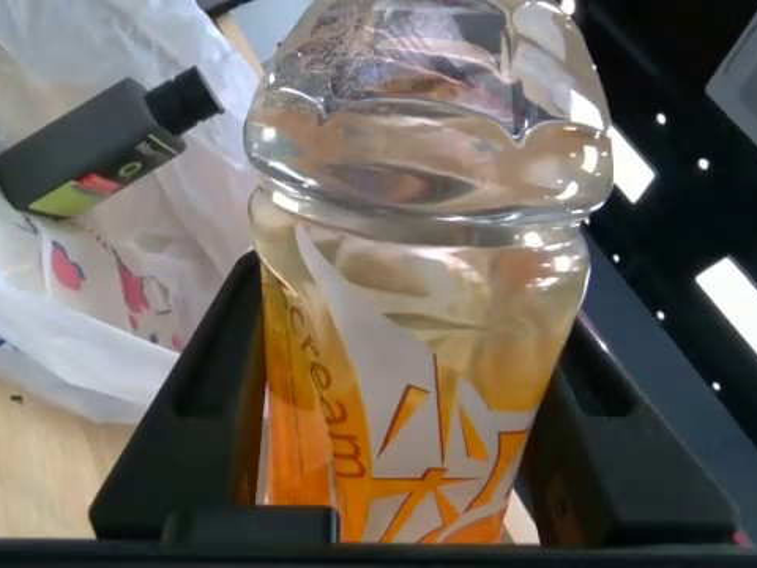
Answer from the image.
Is more or less of the black cap located at (x=182, y=101) found on the photo's right half than on its left half? Answer: Less.
Which of the black cap located at (x=182, y=101) or the bottle located at (x=112, y=141) would throw a shadow covering less area if both stood equally far from a single light? Answer: The black cap.
